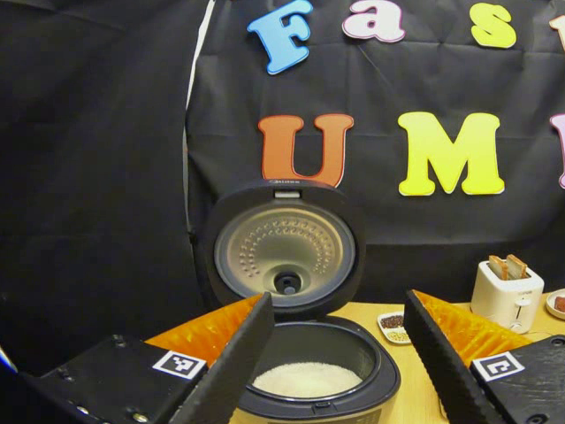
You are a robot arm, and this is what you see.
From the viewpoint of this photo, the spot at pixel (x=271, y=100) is 33.0 inches away.
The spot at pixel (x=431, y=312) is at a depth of 4.4 inches.
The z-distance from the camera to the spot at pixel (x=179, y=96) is 33.3 inches.
